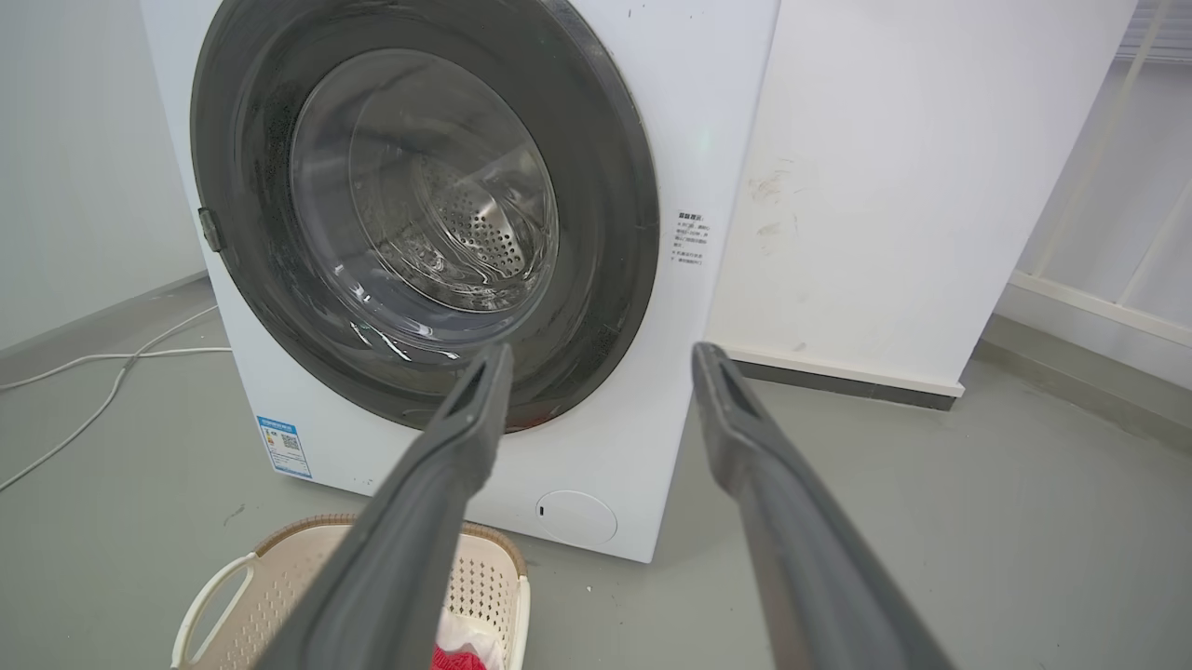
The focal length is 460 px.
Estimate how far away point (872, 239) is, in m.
0.931
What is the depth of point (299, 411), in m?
0.649
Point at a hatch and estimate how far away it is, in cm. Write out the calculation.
Position in the image: (576, 517)
Edge pixels: (536, 507), (615, 530)
Apparent size = √((615 − 536)² + (530 − 507)²) = 82 px
Real size ≈ 11.3 cm
Depth = focal length × real size / apparent size = 460 × 11.3 / 82 = 63.4 cm
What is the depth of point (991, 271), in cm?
90.6
